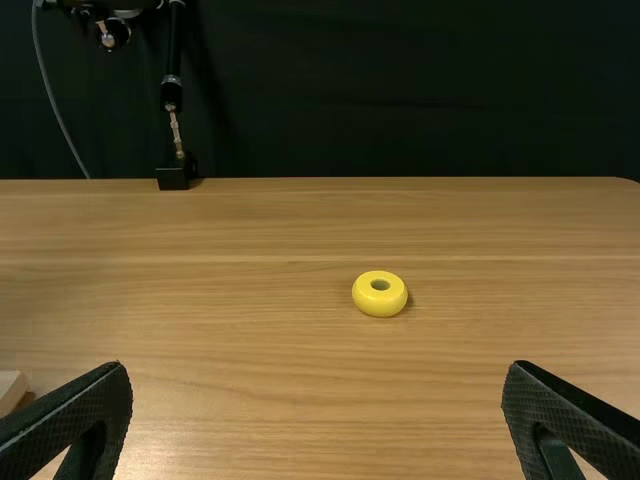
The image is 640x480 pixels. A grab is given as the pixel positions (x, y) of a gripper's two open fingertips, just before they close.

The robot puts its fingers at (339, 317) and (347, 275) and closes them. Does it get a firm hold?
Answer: No

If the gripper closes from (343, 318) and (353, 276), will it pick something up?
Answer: No

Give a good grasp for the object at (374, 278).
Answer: [[340, 296], [418, 304]]

